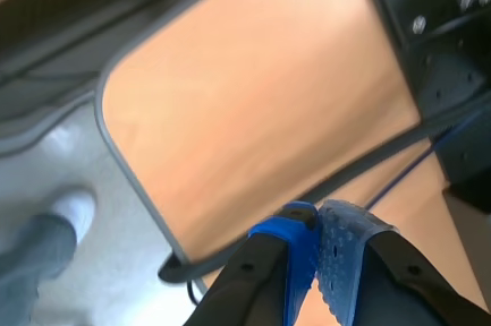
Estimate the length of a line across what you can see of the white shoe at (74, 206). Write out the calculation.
Actual size ~ 9.5 cm
Endpoints: (63, 193), (90, 224)
Size in the image = sqrt((90 - 63)**2 + (224 - 193)**2) = 41 px
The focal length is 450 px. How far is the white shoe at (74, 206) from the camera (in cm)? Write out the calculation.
Distance = focal length * actual size / size in the image = 450 * 9.5 / 41 = 104.3 cm
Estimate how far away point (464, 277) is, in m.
0.428
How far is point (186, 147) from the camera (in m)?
0.368
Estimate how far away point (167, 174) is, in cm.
37.3
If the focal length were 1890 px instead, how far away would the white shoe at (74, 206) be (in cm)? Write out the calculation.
Distance = focal length * actual size / size in the image = 1890 * 9.5 / 41 = 437.9 cm
